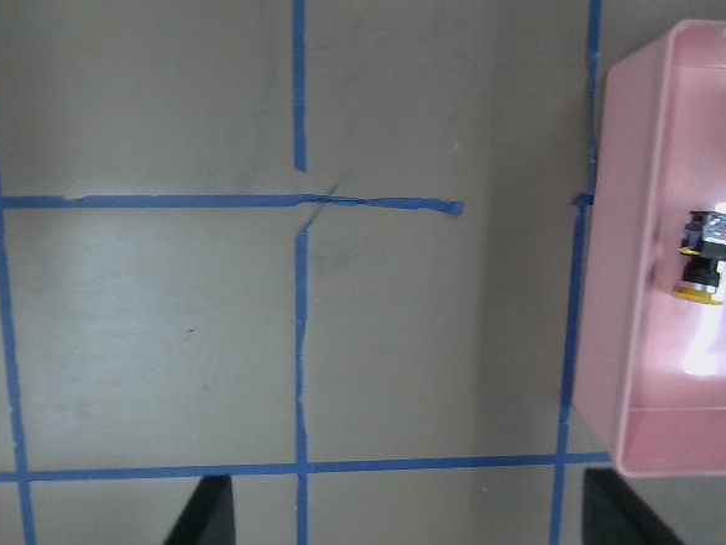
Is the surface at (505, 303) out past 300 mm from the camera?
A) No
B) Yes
B
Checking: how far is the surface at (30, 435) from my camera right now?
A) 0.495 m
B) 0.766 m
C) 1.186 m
A
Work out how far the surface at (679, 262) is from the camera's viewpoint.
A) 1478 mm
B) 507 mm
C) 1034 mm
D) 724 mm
B
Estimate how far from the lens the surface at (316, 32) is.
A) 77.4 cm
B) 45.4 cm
B
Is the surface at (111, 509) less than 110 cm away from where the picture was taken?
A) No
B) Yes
B
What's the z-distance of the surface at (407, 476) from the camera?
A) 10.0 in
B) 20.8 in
B
